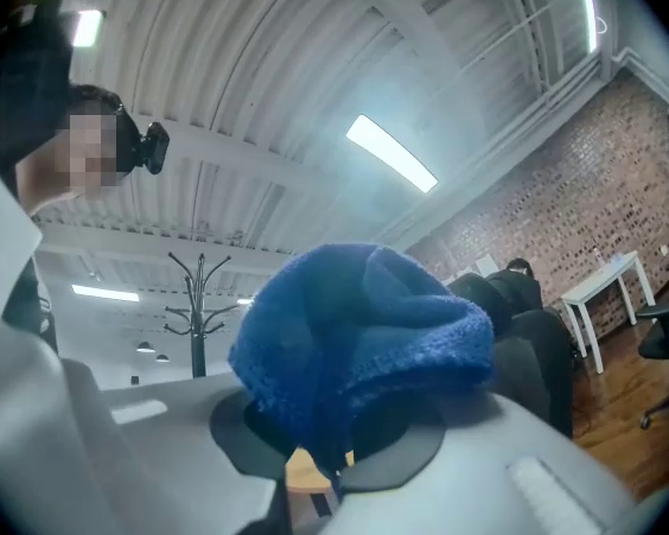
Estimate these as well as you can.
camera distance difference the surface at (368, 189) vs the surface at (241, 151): 0.98m
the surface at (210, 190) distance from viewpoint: 1.64m
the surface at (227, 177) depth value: 1.59m
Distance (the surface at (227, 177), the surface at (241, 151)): 0.45m
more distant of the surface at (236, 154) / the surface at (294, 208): the surface at (294, 208)
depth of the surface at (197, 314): 0.61m
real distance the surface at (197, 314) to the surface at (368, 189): 2.31m
